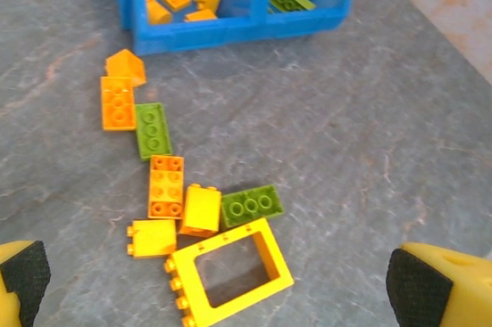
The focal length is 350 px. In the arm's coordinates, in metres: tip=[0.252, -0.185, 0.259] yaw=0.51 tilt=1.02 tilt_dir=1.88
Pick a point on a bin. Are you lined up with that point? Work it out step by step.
Bin: at (200, 34)
Spot straight below the gripper: (132, 311)
Error right in the picture ≈ 0.041 m
Error up in the picture ≈ 0.288 m
Picture right, in the arm's axes = (cos(yaw), sin(yaw)) = (cos(0.51), sin(0.51)) = (0.873, 0.488)
Picture up, in the arm's axes = (-sin(yaw), cos(yaw)) = (-0.488, 0.873)
Move = error right × picture right + error up × picture up = 0.041 × (0.873, 0.488) + 0.288 × (-0.488, 0.873) = (-0.105, 0.271) m
New position = tip + move = (0.252, -0.185) + (-0.105, 0.271) = (0.147, 0.086) m
Length of the move = √((-0.105)² + 0.271²) = 0.291 m
Lined up (within 0.02 m)? 0.291 ≥ 0.02, so no
